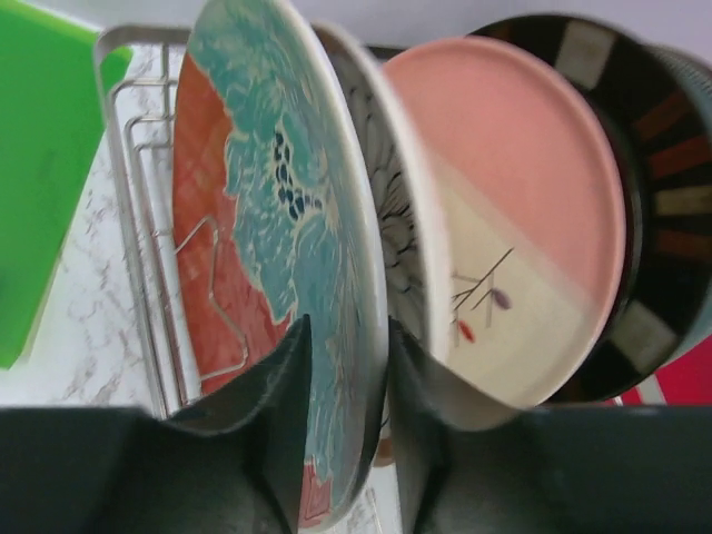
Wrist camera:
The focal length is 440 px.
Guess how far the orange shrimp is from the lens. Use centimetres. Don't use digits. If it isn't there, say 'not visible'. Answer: not visible
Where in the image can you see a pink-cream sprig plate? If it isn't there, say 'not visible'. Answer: (523, 223)
